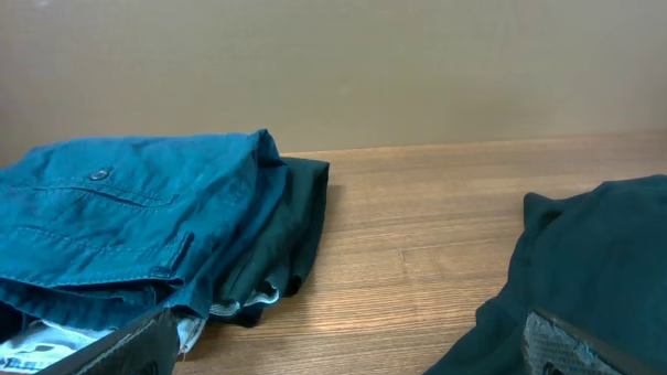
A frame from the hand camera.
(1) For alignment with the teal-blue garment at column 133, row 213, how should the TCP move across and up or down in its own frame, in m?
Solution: 0.18 left, 0.06 down
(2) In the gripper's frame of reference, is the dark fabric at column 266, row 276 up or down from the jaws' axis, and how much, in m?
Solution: 0.11 down
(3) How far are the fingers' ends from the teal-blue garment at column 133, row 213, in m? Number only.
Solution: 0.26
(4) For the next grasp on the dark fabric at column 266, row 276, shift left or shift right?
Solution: left
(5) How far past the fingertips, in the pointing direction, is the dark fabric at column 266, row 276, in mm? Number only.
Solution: 157
